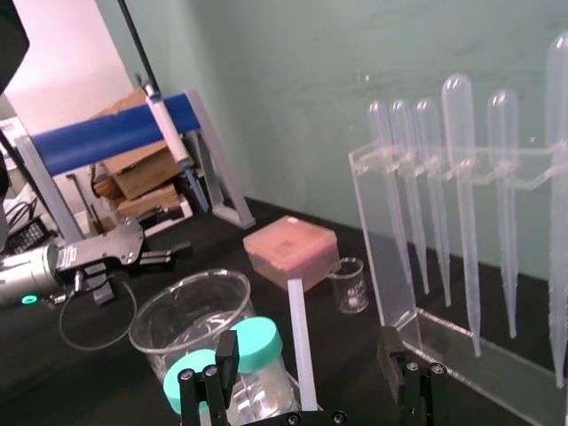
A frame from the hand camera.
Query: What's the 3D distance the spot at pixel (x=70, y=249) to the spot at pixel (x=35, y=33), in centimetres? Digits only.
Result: 233.5
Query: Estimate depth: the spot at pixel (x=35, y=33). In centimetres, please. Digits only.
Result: 203.9
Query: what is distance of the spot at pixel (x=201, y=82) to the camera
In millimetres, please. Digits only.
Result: 1441
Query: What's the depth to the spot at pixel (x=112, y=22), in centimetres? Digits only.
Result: 211.4
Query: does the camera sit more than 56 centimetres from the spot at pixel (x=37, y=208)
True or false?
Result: True
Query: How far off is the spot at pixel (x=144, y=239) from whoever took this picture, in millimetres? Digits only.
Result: 418
